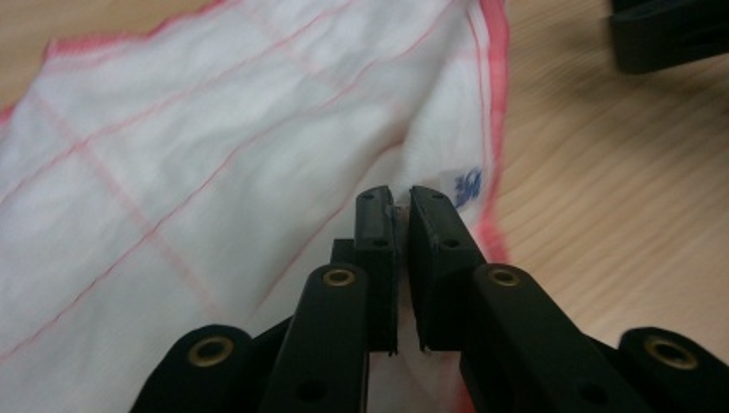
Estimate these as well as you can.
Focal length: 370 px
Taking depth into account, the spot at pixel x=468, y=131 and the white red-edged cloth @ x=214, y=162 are 9.9 cm apart.
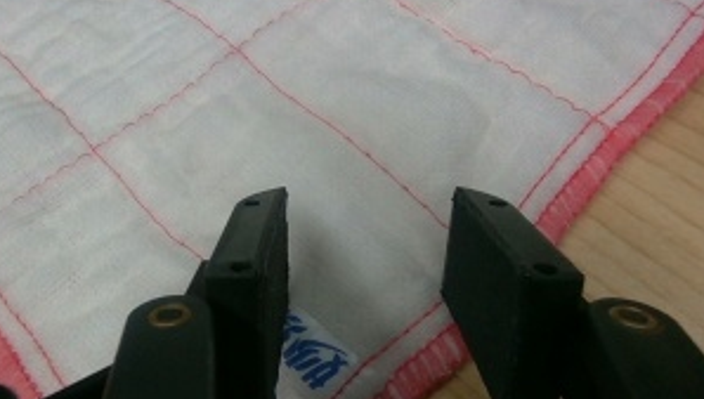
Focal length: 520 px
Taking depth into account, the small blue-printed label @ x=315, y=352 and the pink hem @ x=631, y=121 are 9.6 cm apart.
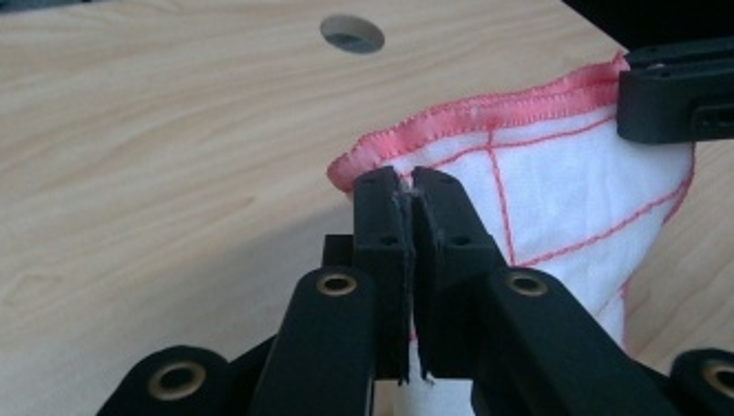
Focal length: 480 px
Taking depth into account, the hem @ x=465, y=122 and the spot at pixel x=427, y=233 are 4.4 cm apart.
